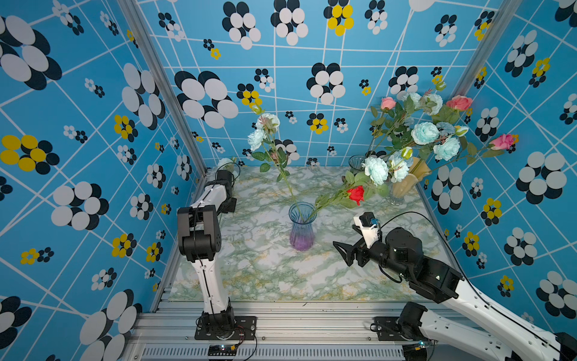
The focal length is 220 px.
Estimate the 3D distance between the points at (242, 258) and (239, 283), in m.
0.096
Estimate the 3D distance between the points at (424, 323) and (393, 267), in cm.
23.1
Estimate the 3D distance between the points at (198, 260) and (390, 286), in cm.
69.5
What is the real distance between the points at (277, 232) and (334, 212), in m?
0.294
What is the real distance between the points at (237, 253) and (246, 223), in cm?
14.4
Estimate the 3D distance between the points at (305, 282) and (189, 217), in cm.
50.0
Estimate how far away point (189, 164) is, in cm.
113.6
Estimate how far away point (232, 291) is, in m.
0.835
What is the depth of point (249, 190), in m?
1.146
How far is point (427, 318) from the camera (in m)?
0.628
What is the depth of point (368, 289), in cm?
83.5
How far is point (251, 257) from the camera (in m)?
0.919
